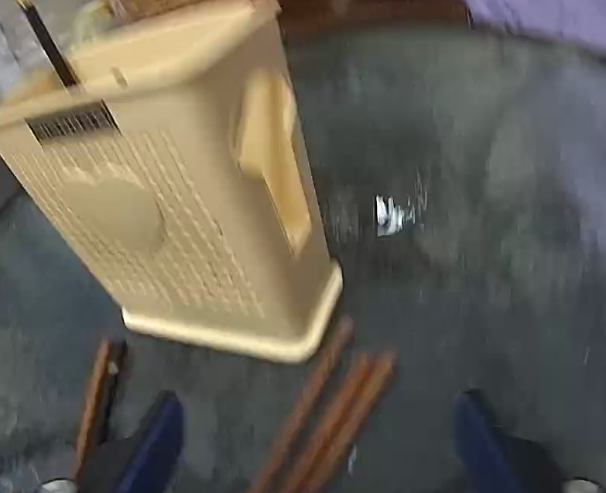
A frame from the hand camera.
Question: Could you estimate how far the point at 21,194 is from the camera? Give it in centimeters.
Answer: 50.7

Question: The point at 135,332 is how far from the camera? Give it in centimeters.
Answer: 28.7

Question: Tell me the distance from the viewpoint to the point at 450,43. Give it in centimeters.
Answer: 49.8

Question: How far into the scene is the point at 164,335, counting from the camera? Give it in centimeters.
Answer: 27.6

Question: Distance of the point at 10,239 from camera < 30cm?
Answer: No

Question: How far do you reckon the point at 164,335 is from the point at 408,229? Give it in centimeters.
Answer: 16.3

